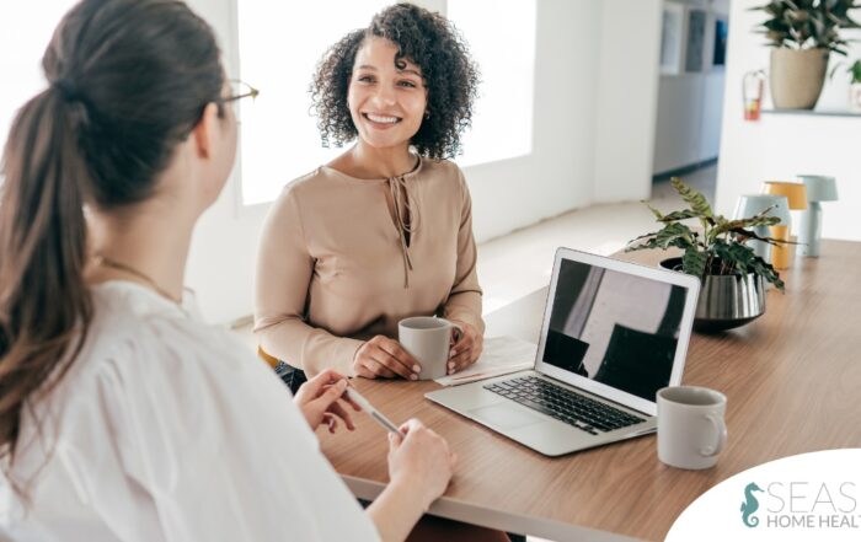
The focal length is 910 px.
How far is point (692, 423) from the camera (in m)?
1.187
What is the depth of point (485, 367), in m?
1.647
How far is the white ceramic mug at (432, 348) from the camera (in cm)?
154.2
